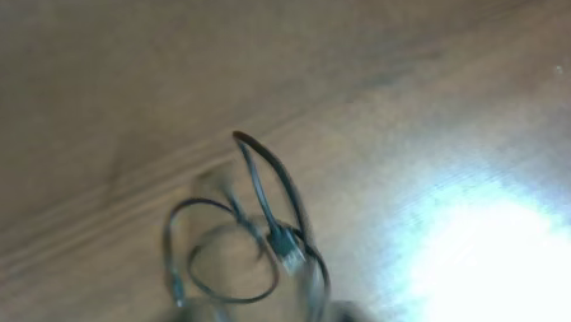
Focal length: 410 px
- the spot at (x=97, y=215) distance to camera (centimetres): 34.0
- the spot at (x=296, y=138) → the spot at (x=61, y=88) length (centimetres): 20.1
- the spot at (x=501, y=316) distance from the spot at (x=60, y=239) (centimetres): 40.6
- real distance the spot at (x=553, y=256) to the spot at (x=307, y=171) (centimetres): 25.4
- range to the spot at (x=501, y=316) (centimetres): 39.4
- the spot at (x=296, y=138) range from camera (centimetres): 36.2
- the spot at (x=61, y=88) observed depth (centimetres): 33.3
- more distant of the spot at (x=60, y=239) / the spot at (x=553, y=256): spot at (x=553, y=256)
